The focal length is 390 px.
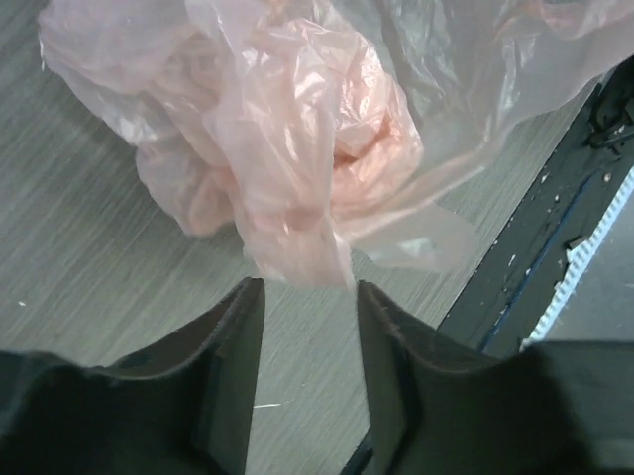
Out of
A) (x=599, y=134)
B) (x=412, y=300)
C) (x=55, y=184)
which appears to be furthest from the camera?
(x=599, y=134)

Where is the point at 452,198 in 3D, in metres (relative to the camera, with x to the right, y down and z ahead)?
(0.126, -0.039, 0.363)

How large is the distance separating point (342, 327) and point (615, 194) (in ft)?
1.200

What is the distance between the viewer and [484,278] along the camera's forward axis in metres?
0.385

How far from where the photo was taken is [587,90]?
41.7 centimetres

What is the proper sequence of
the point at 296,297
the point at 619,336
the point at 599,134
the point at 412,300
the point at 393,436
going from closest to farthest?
the point at 393,436, the point at 296,297, the point at 412,300, the point at 599,134, the point at 619,336

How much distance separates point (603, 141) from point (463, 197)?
0.634 ft

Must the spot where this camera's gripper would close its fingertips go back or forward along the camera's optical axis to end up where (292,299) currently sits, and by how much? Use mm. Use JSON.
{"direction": "forward", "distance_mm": 165}

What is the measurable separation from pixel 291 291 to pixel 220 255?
0.064m

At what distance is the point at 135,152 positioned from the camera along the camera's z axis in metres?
0.263

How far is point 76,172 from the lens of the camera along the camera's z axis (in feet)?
0.826

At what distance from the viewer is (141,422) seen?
0.050 m

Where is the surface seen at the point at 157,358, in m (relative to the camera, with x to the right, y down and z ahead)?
(-0.031, 0.023, 0.074)

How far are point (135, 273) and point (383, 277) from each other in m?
0.200

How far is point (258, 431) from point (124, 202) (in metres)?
0.206

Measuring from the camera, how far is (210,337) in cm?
8.8

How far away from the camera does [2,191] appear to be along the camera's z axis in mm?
238

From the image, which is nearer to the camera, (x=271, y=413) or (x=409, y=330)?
(x=409, y=330)

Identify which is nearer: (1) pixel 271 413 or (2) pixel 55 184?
(2) pixel 55 184

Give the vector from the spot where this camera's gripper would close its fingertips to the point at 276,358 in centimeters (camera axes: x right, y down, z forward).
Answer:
(-3.0, 7.8, 16.4)

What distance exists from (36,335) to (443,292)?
32.5 centimetres

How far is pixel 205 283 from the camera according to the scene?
288mm

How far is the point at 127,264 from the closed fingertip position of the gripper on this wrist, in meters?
0.174

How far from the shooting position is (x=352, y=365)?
0.339m

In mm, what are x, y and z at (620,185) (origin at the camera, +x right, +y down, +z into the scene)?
(352, -63, 447)

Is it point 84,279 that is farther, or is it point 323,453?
point 323,453

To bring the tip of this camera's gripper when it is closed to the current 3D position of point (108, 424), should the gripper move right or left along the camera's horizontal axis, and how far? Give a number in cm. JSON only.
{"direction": "left", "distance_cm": 1.9}
